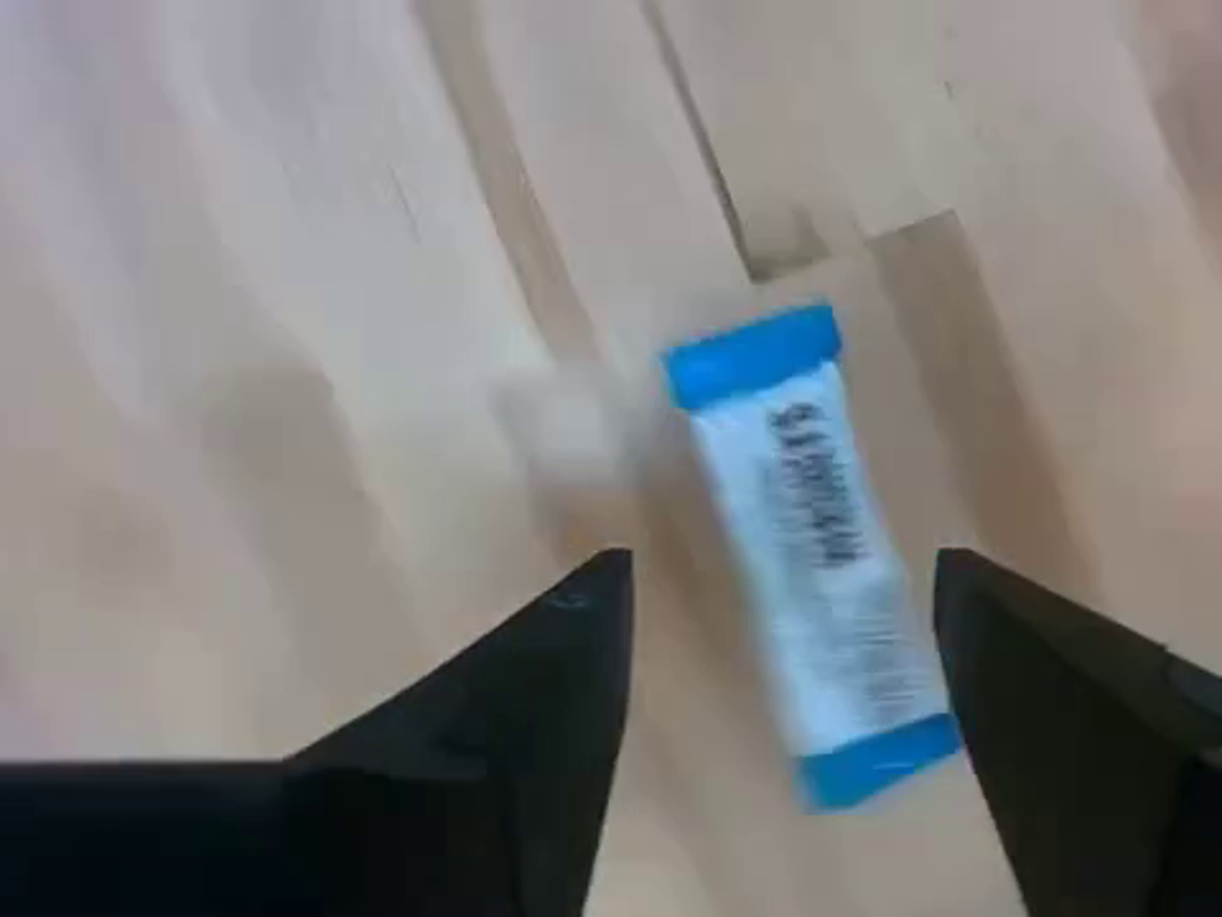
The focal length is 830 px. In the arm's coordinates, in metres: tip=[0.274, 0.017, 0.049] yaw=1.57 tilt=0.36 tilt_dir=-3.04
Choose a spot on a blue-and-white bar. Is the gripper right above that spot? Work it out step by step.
Blue-and-white bar: at (803, 561)
Going straight down, the gripper lands at: (793, 557)
Error right in the picture ≈ 0.002 m
Error up in the picture ≈ 0.000 m
Picture right, in the arm's axes = (cos(yaw), sin(yaw)) = (cos(1.57), sin(1.57)) = (0.001, 1.000)
Picture up, in the arm's axes = (-sin(yaw), cos(yaw)) = (-1.000, 0.001)
Move = error right × picture right + error up × picture up = 0.002 × (0.001, 1.000) + 0.000 × (-1.000, 0.001) = (0.000, 0.002) m
Goal = tip + move = (0.274, 0.017) + (0.000, 0.002) = (0.274, 0.019) m
Distance to move = √(0.000² + 0.002²) = 0.002 m
Lined up (within 0.02 m)? 0.002 < 0.02, so yes
